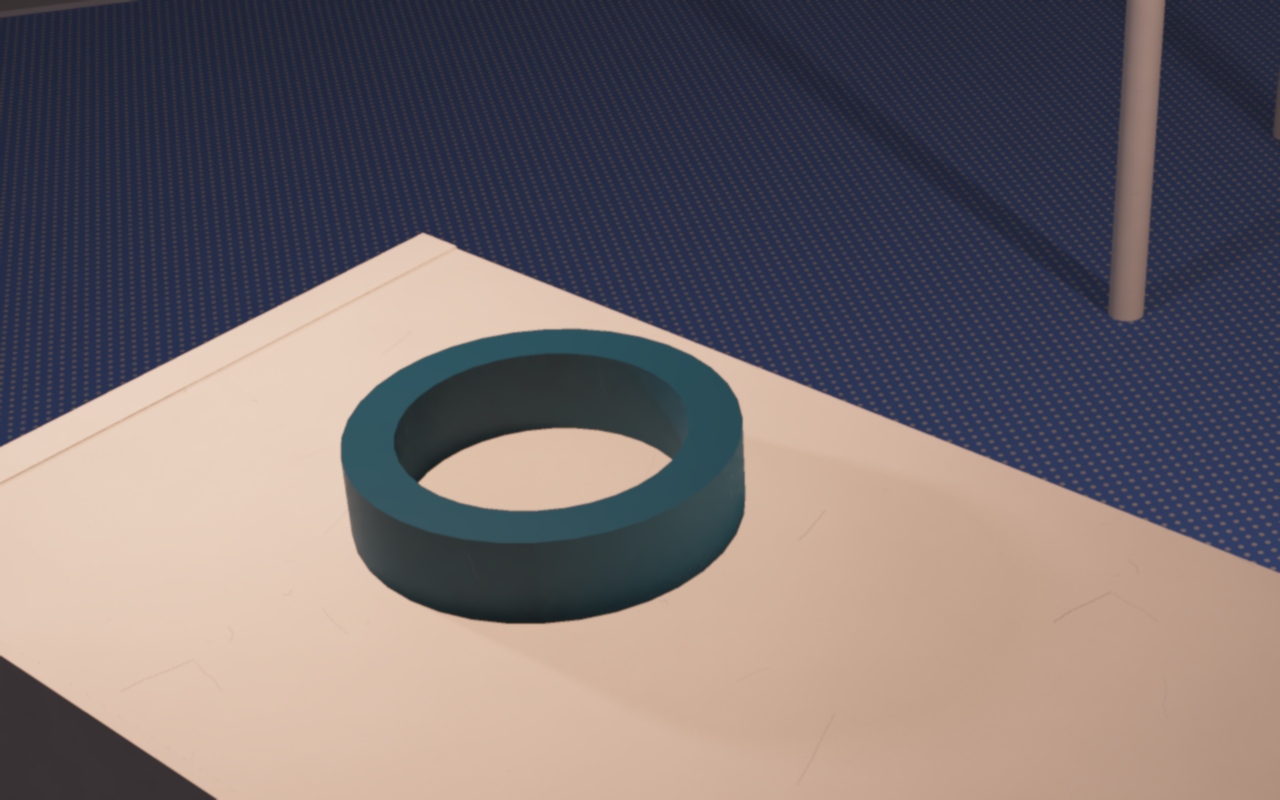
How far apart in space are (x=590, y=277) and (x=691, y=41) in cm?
52.2

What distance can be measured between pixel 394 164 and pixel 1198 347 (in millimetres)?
788

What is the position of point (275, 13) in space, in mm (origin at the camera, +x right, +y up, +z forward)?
(-403, 427, 2496)

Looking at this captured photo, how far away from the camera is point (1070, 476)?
1624 millimetres

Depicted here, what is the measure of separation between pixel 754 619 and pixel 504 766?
0.077 metres

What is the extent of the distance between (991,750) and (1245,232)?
1.512 meters

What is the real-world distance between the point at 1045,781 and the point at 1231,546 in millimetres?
1097

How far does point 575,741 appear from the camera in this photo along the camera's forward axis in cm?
51.0

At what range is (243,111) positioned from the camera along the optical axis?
2.269 m

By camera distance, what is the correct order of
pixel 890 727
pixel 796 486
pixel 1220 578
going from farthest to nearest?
pixel 796 486, pixel 1220 578, pixel 890 727

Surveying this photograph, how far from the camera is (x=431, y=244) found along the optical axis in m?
0.724

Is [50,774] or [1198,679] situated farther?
[50,774]

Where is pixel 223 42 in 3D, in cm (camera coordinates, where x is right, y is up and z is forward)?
(-44.8, 38.5, 243.1)

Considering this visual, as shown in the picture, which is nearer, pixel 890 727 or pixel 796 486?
pixel 890 727

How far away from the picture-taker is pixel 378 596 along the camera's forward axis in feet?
1.844

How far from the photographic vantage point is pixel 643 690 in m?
0.525

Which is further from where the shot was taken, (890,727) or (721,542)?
(721,542)

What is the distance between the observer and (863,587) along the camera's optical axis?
55.4 cm

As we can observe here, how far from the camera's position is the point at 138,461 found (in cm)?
62.3

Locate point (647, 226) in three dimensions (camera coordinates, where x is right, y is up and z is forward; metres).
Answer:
(0.007, 0.154, 2.001)

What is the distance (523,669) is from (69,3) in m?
2.159

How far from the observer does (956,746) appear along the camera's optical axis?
19.74 inches

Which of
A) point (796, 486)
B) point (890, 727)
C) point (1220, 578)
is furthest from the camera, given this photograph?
point (796, 486)
